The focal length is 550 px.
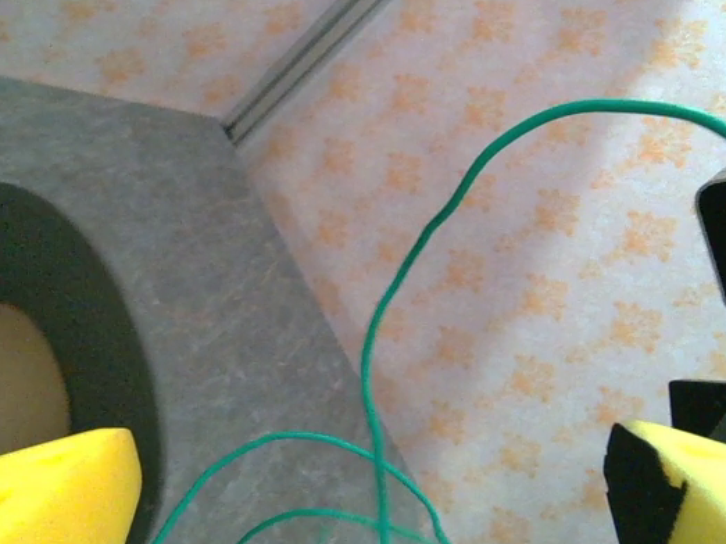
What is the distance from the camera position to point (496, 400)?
2.120ft

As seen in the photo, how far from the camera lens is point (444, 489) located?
2.261 feet

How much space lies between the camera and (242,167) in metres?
0.704

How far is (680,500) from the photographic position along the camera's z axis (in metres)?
0.071

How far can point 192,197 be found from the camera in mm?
599

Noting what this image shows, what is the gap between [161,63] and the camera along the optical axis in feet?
1.944

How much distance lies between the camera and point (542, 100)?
58.0 cm

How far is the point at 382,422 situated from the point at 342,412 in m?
0.092

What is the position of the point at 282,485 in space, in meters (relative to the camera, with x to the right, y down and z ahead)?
(-0.071, 0.187, 0.487)

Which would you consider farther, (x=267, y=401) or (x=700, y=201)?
(x=267, y=401)

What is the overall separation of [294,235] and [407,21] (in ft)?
1.020

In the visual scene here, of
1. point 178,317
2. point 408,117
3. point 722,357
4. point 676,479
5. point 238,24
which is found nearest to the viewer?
point 676,479

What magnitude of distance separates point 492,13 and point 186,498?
22.10 inches

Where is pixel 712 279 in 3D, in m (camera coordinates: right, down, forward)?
(0.341, 0.007, 0.525)

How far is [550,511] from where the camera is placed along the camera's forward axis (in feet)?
2.072

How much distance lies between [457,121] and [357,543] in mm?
457

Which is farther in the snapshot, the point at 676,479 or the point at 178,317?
the point at 178,317

